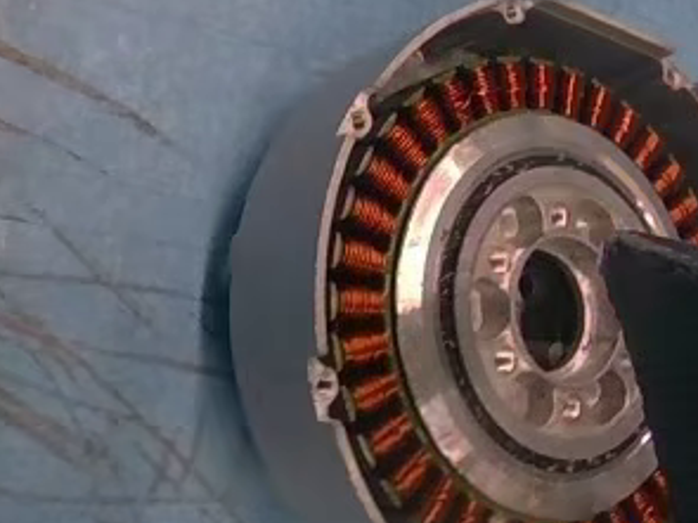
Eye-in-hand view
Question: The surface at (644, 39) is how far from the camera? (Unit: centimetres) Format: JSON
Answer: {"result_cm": 16.4}

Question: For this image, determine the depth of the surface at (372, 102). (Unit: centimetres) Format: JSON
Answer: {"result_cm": 14.3}

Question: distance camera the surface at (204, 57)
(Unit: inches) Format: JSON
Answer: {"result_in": 5.8}

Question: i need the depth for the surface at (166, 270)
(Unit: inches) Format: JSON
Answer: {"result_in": 5.6}

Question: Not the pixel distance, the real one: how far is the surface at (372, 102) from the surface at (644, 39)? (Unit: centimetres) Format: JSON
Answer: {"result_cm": 5.2}

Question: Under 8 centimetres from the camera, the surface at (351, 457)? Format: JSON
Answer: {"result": false}

